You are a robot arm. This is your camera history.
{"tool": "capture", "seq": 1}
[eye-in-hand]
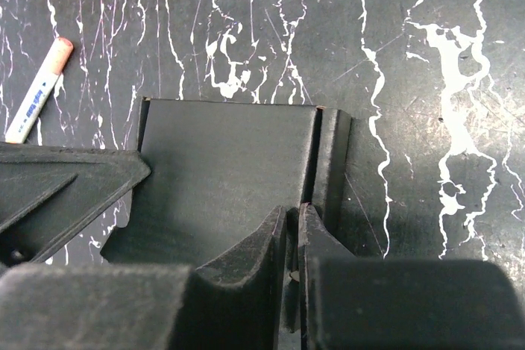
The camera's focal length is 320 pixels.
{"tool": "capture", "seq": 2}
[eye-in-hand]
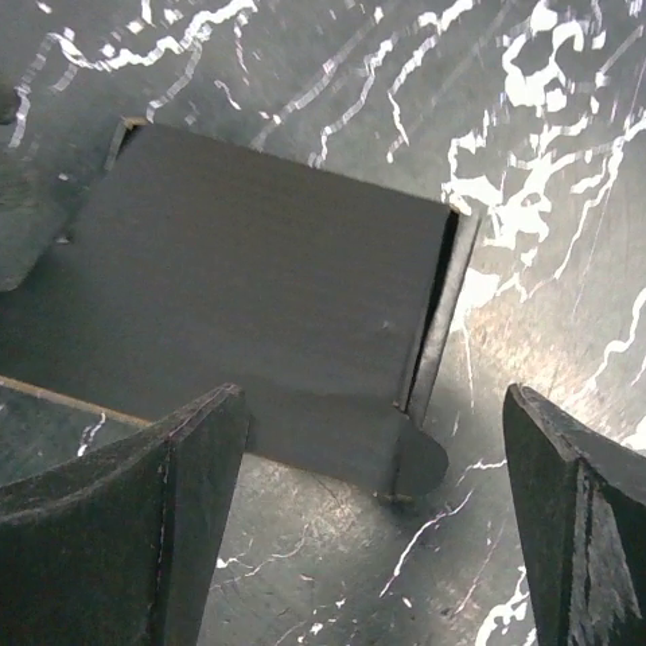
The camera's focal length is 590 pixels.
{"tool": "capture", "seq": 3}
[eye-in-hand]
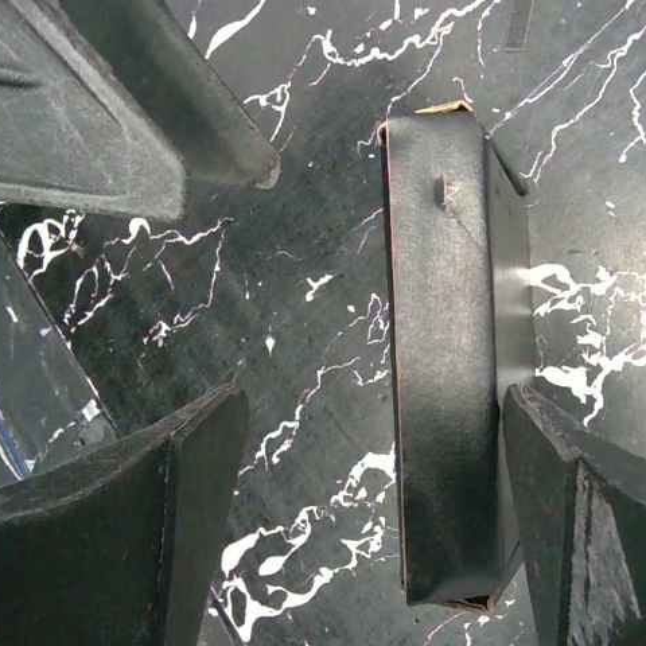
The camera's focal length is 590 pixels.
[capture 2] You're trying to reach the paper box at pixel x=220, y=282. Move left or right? left
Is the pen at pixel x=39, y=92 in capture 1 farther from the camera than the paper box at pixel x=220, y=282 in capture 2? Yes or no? yes
